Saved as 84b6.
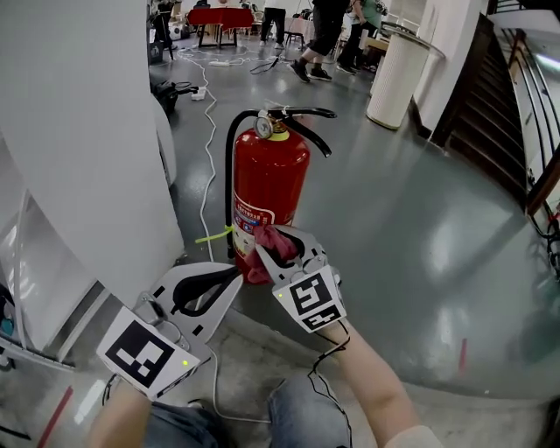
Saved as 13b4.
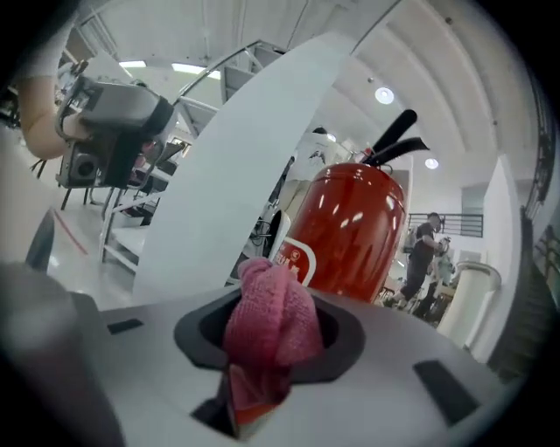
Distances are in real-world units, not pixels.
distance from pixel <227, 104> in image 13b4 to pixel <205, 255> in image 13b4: 48.8 centimeters
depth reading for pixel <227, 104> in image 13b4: 33.2 centimeters
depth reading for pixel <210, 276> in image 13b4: 36.2 centimeters
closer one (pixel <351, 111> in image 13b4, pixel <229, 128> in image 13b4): Pixel <229, 128> in image 13b4
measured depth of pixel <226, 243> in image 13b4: 37.5 centimeters
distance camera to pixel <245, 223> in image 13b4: 38.8 centimeters
